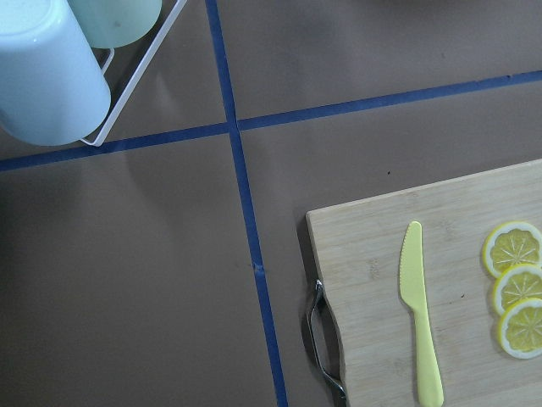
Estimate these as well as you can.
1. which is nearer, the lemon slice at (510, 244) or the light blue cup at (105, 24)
light blue cup
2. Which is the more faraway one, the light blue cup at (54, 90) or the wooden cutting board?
wooden cutting board
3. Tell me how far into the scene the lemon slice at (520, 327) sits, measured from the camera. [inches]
14.4
